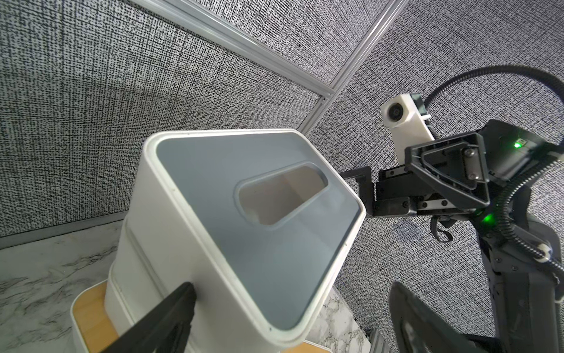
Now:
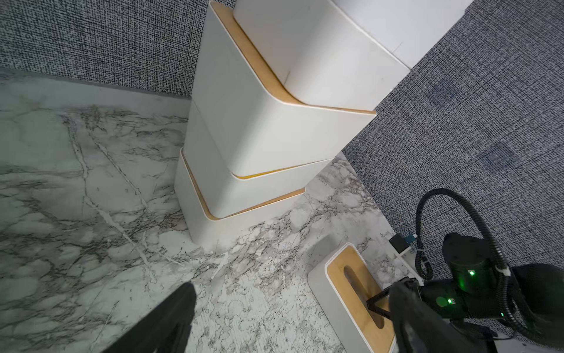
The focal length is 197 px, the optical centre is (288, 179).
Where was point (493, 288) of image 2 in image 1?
moved
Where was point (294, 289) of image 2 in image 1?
out of view
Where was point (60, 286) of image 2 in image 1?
out of view
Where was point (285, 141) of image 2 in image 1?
out of view
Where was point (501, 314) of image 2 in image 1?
moved
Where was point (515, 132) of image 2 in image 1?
hidden
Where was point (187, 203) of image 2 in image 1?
out of view
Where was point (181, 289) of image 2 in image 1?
on the gripper
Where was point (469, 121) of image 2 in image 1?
hidden
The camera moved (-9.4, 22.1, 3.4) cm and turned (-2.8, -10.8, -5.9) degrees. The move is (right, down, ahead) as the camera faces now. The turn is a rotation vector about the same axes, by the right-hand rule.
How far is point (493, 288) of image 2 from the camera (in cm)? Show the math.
Match in image 1: it moved, so can't triangulate
Depth: about 26.0 cm
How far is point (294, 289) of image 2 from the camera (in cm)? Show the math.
Match in image 1: out of view, so can't triangulate
Depth: about 37.8 cm
